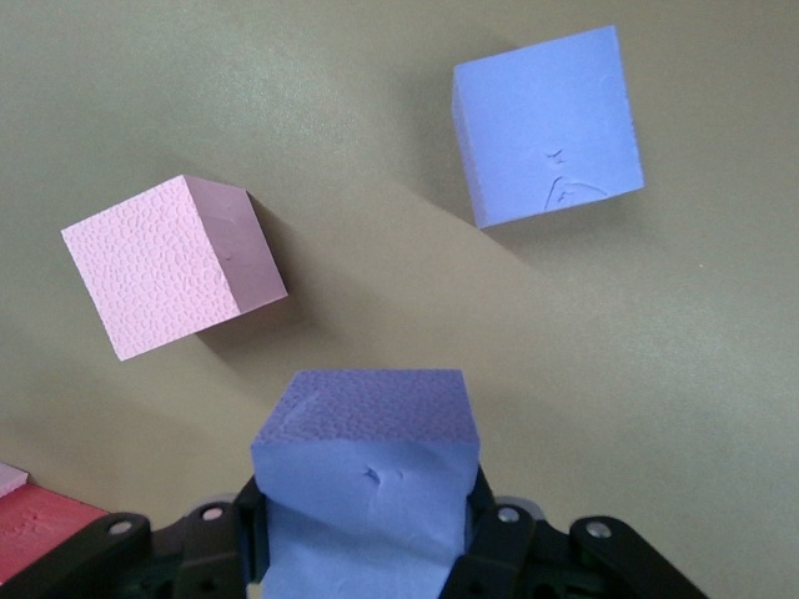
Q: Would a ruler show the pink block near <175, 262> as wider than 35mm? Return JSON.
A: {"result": true}
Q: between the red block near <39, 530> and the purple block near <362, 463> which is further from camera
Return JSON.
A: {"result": "red block"}
